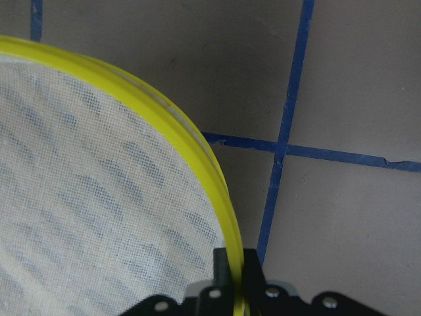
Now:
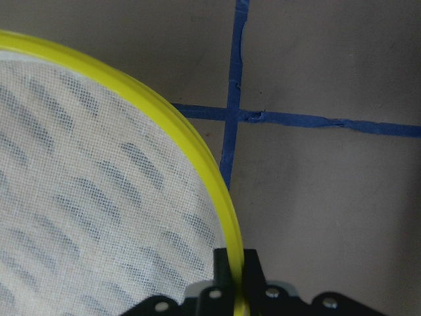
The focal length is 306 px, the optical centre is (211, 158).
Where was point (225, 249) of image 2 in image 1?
moved
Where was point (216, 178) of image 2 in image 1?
moved
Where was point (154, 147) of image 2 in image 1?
moved
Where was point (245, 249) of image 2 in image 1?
on the gripper
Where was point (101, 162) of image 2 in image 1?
moved
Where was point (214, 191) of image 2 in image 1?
moved
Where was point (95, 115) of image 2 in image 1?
moved
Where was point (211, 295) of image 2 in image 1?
on the gripper
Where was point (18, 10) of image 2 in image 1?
out of view
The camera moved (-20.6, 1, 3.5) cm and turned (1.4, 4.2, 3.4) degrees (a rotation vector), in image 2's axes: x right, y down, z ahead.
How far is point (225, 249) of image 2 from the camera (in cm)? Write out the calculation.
Match in image 1: it moved, so can't triangulate
Depth by eye ≈ 15.5 cm
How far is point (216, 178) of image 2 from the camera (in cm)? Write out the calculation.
Match in image 1: it moved, so can't triangulate
Depth by eye ≈ 12.6 cm
